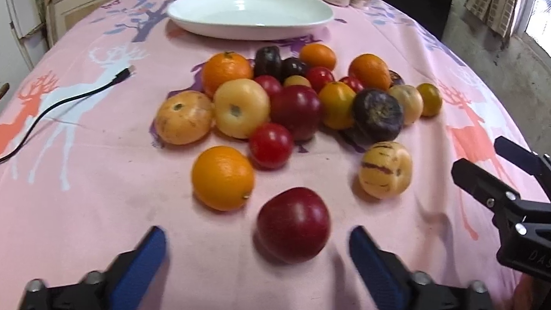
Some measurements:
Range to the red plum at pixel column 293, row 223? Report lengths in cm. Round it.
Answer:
I'd estimate 10 cm.
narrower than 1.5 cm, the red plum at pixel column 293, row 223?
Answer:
no
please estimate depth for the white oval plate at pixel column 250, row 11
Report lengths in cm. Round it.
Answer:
I'd estimate 34 cm.
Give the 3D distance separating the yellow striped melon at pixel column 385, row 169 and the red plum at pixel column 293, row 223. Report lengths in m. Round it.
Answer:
The distance is about 0.07 m.
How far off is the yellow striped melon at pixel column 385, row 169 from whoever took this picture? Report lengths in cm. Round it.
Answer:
About 13 cm from the camera.
